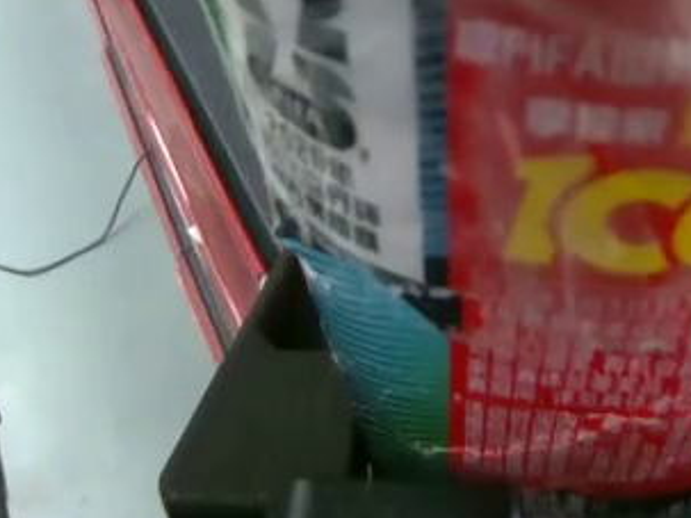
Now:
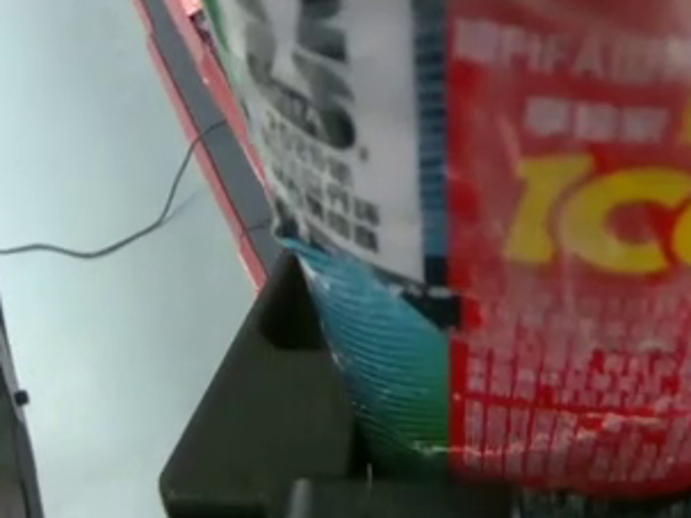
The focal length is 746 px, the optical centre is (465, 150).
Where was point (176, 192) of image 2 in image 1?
[120, 210]
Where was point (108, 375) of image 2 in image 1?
[39, 397]
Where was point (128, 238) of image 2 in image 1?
[71, 255]
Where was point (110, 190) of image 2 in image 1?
[56, 205]
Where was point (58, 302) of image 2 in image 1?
out of view
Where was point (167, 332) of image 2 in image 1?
[103, 352]
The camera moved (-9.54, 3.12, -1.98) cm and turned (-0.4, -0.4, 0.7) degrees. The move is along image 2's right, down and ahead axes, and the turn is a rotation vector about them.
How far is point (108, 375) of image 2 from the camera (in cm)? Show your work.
Same point in image 1: (39, 397)
Lens distortion: small
With the camera's turn undone = (39, 397) rotated by (0.4, 0.4, -0.7) degrees = (50, 395)
Parallax in x = 50 - 108 = -58 px
Pixels from centre = 50 - 465 = -415 px
Depth = (focal length * move right - pixels from centre * move ahead) / parallax = (746 * (-9.54) - (-415) * (-1.98)) / (-58) = (-7116.84 - 821.7) / (-58) = -7938.54 / (-58) = 136.9 cm
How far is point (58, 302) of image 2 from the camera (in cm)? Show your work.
Same point in image 1: out of view, so can't triangulate
Depth by eye ~ 145.9 cm
